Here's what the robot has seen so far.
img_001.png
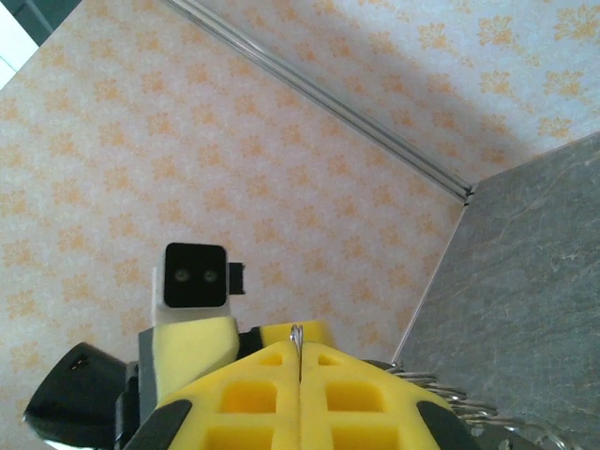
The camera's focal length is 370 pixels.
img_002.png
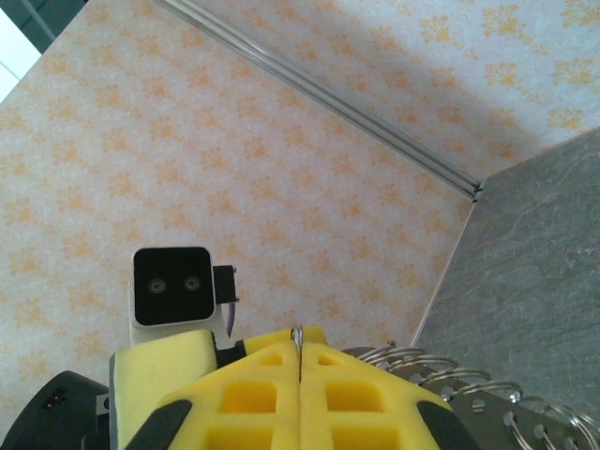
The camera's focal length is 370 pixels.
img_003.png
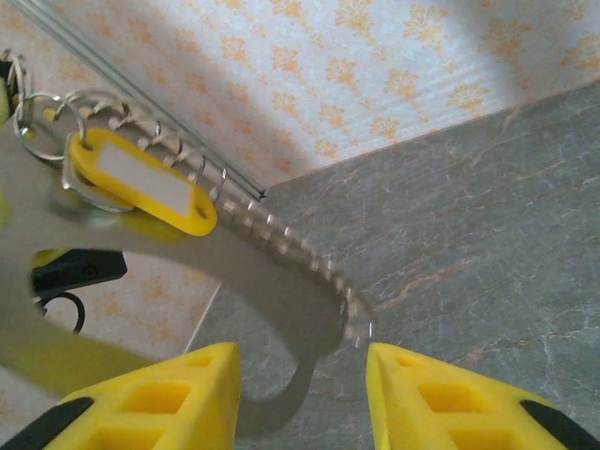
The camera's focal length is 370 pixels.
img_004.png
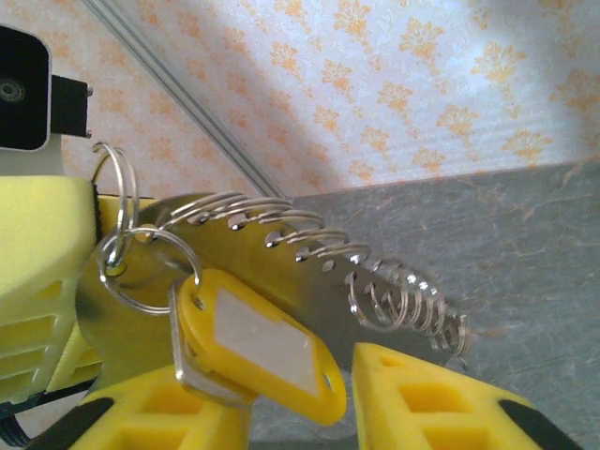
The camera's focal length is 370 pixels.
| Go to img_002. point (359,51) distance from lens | 67.5 cm |
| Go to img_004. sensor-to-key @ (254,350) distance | 6.9 cm |
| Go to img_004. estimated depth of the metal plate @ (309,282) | 8.9 cm |
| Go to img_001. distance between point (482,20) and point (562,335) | 42.0 cm |
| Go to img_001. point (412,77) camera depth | 66.4 cm |
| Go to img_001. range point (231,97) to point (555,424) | 76.8 cm |
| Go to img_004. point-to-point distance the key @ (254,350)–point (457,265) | 44.9 cm |
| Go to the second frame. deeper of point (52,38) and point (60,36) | point (52,38) |
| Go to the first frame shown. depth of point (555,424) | 36.4 cm |
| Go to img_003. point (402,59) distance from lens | 50.9 cm |
